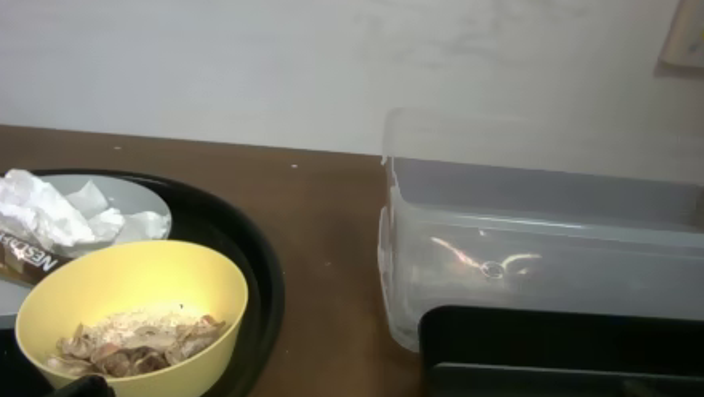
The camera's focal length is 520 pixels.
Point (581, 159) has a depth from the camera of 0.46 metres.
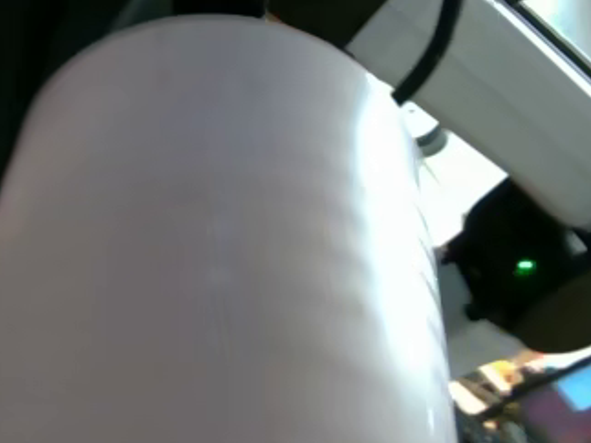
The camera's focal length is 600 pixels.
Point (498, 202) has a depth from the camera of 0.38 metres.
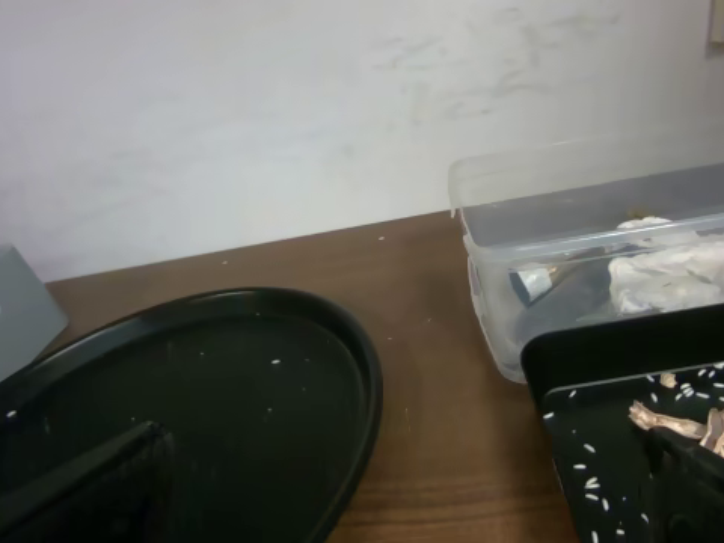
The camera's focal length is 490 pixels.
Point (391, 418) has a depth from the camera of 0.33 metres.
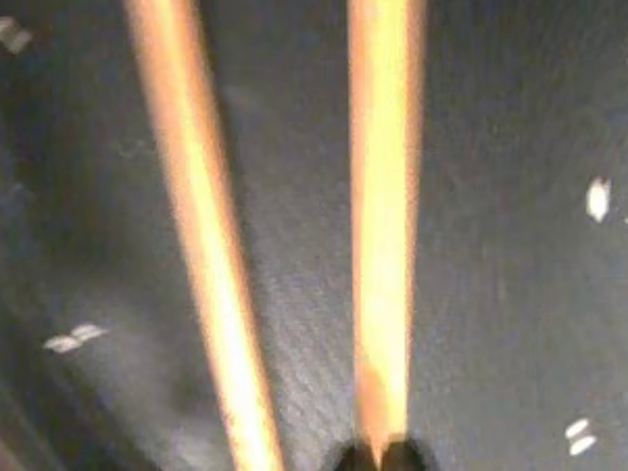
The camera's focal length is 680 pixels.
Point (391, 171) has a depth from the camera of 0.14 metres.
